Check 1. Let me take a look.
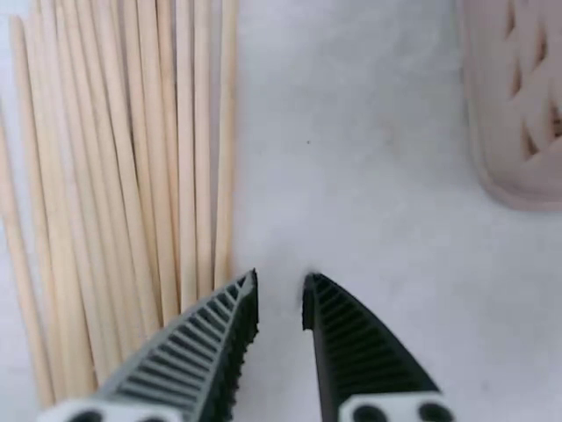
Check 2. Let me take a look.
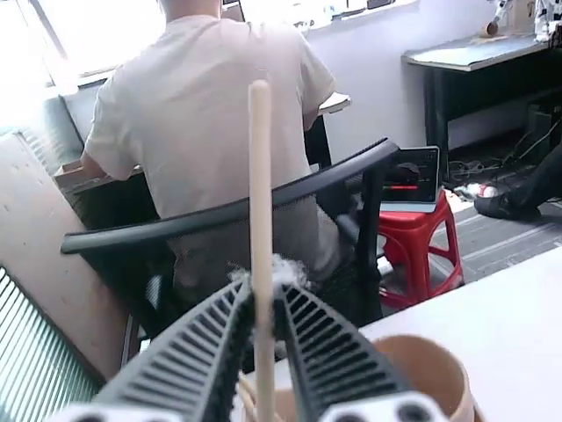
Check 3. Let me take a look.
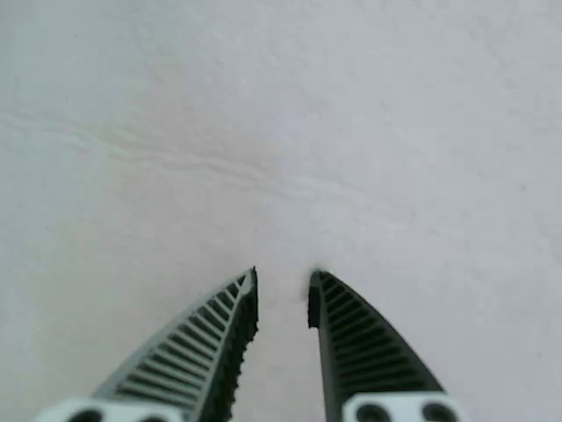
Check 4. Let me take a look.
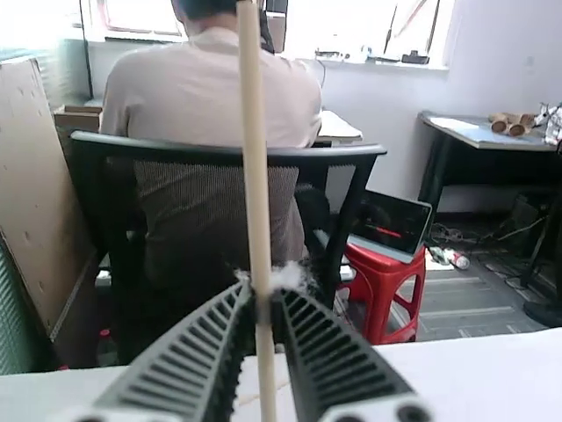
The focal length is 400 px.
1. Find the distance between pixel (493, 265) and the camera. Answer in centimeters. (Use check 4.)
~218.5 centimeters
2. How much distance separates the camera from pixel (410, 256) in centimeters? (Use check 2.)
~135.5 centimeters
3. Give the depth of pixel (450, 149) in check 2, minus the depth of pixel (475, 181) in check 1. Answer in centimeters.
233.0 centimeters
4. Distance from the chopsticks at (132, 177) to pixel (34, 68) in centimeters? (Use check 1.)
~7.3 centimeters
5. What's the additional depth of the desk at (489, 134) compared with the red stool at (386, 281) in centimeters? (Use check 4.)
~59.3 centimeters
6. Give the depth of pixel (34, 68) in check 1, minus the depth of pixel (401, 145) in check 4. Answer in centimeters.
-211.6 centimeters
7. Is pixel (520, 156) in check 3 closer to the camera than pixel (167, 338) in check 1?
No
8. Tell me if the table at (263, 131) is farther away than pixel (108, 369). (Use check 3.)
No
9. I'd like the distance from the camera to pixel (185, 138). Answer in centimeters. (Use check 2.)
~70.4 centimeters
